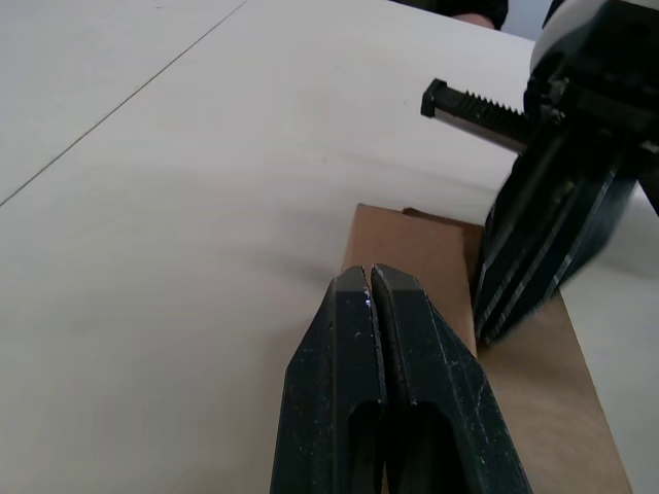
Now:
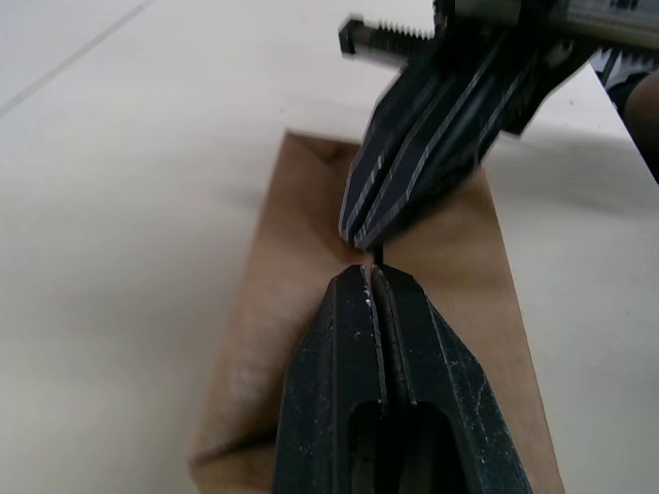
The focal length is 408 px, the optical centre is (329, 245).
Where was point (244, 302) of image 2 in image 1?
hidden
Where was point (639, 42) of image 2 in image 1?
out of view
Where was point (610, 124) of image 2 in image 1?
hidden
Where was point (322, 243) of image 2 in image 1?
hidden
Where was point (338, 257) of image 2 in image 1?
hidden
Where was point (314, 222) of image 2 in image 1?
hidden
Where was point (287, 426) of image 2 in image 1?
on the gripper
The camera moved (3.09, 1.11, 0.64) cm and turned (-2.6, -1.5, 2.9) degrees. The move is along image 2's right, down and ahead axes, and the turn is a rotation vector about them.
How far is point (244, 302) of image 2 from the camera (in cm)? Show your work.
In image 1: hidden, so can't triangulate
Estimated depth ≈ 8.9 cm
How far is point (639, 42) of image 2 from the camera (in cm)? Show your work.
In image 1: out of view, so can't triangulate
Estimated depth ≈ 10.4 cm
